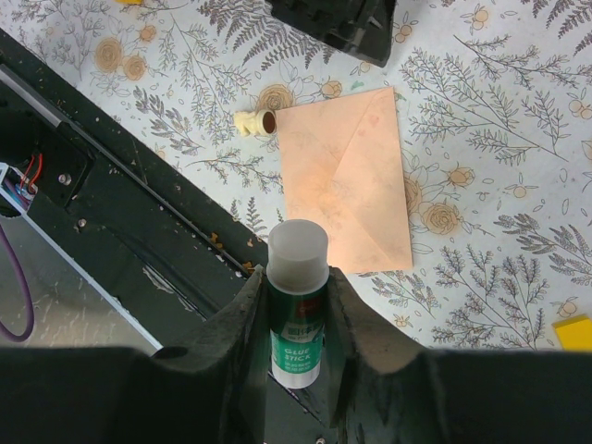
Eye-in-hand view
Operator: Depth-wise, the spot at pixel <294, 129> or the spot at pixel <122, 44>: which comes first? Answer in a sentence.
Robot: The spot at pixel <294, 129> sits closer.
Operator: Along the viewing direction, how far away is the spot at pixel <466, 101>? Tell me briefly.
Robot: Approximately 33.5 cm.
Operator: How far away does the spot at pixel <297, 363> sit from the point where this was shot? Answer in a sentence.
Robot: It's about 14.1 cm away.
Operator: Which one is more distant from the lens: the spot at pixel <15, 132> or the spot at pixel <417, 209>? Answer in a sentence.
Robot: The spot at pixel <15, 132> is farther.
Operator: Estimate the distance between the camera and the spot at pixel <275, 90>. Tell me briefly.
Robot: About 39.0 cm from the camera.
